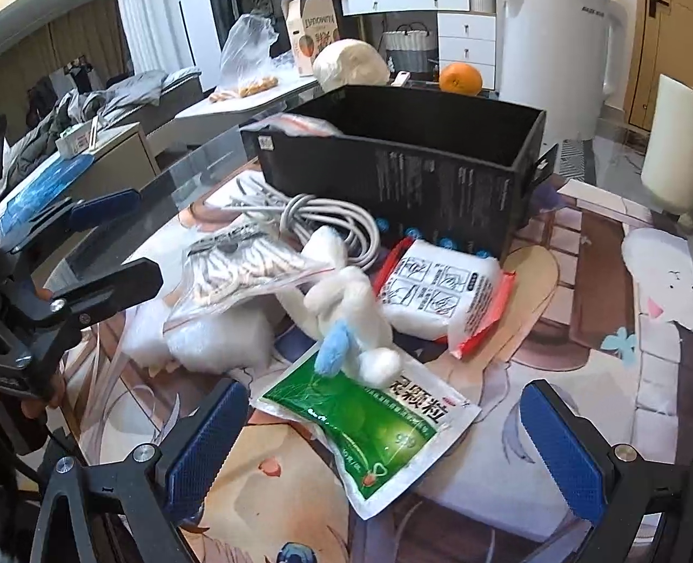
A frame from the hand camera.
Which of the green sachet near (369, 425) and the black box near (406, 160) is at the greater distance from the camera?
Seen from the camera, of the green sachet near (369, 425) and the black box near (406, 160) the further one is the black box.

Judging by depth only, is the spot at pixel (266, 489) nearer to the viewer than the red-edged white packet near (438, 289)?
yes

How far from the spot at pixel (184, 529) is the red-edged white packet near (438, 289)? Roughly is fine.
The red-edged white packet near (438, 289) and the spot at pixel (184, 529) are 0.17 m apart.

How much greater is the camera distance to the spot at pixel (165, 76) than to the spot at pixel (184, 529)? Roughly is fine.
In this image, the spot at pixel (165, 76) is behind the spot at pixel (184, 529) by roughly 1.38 m.

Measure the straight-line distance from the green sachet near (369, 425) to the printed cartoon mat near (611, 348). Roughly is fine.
A string stretched from the green sachet near (369, 425) to the printed cartoon mat near (611, 348) would measure 0.13 m.

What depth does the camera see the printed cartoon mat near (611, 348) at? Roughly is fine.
In camera coordinates, the printed cartoon mat near (611, 348) has a depth of 0.13 m.

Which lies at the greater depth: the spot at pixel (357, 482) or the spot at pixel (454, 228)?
Out of the spot at pixel (357, 482) and the spot at pixel (454, 228), the one further from the camera is the spot at pixel (454, 228).

